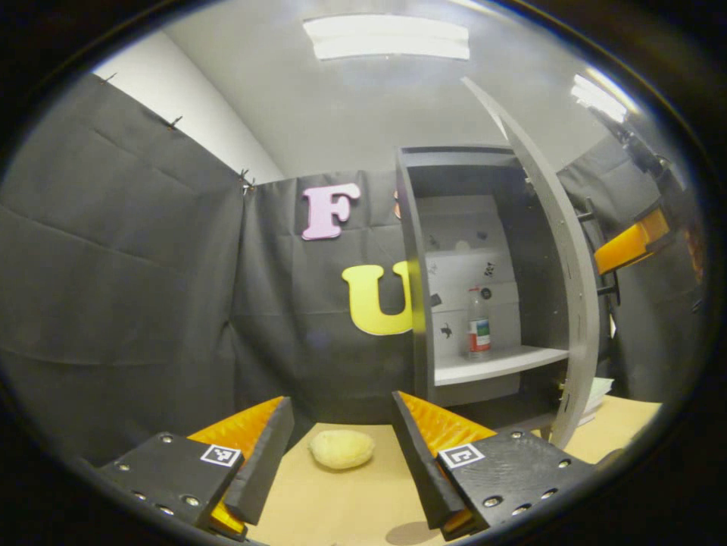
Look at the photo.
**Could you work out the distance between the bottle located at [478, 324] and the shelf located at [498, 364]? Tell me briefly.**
About 141 millimetres, straight-line.

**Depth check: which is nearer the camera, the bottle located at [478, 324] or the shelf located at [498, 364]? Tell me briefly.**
the shelf

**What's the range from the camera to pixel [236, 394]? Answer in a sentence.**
It's 868 millimetres away.

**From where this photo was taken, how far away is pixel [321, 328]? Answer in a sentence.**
It's about 952 millimetres away.

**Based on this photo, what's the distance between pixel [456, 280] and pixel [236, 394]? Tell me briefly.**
Roughly 1102 millimetres in a straight line.

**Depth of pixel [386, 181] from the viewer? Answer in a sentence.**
It's 1188 millimetres away.

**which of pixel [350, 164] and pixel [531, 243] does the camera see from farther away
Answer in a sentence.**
Pixel [350, 164] is further away.

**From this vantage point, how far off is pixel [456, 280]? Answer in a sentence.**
Pixel [456, 280] sits about 797 millimetres away.

